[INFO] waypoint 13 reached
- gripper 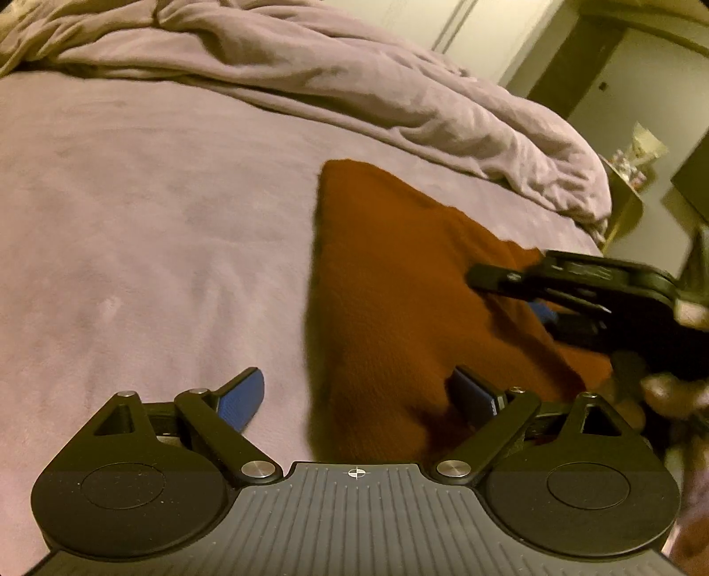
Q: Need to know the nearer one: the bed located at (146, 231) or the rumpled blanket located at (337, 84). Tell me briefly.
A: The bed.
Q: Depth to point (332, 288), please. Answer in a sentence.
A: It's roughly 17.8 centimetres from the lens.
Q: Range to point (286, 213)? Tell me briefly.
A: 26.1 centimetres from the camera.
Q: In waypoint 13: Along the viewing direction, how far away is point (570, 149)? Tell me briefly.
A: Close to 60.3 centimetres.
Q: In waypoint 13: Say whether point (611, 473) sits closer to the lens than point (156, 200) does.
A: Yes
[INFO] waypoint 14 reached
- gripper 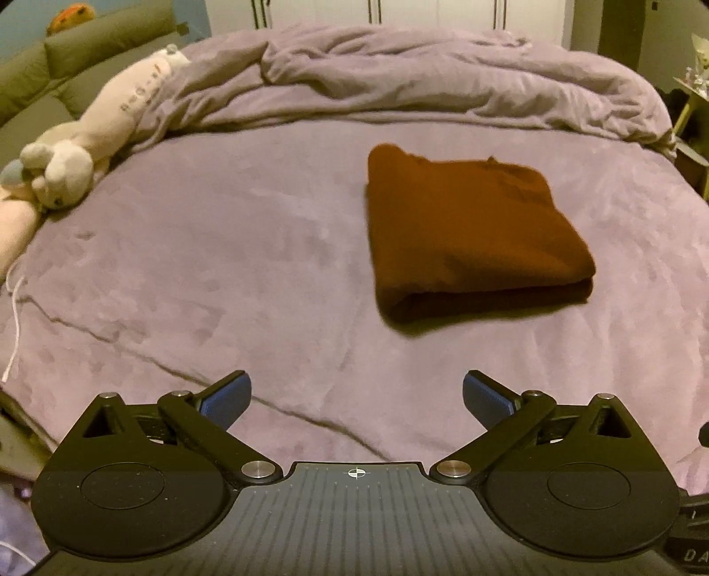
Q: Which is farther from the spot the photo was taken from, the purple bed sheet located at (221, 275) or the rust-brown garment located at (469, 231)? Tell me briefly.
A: Looks like the purple bed sheet.
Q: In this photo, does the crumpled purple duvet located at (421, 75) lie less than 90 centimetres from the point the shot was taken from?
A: Yes
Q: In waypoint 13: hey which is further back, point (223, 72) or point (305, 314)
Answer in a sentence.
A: Point (223, 72) sits farther back.
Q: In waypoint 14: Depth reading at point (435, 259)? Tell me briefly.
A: Approximately 26.1 centimetres.
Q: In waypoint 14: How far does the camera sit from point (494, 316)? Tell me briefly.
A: 28.2 centimetres from the camera.
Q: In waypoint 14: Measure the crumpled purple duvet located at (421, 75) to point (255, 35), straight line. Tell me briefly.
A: Best guess: 64.6 centimetres.
